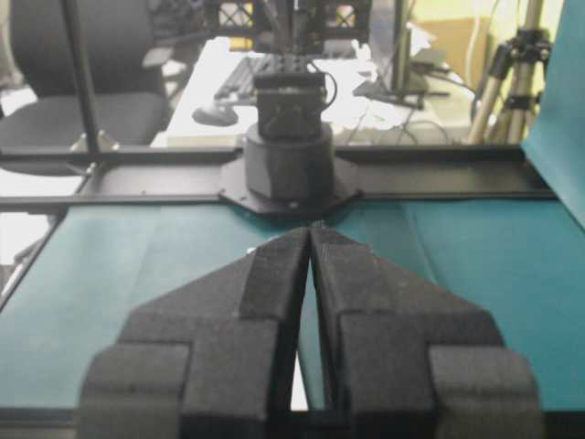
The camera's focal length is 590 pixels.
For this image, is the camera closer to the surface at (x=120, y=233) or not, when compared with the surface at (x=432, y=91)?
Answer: yes
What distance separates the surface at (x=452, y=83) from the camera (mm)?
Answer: The depth is 1424 mm.
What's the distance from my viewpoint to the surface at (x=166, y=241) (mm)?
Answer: Close to 724 mm.
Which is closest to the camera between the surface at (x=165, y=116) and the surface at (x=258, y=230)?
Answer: Looks like the surface at (x=258, y=230).
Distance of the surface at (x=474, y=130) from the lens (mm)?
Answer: Its depth is about 1146 mm.
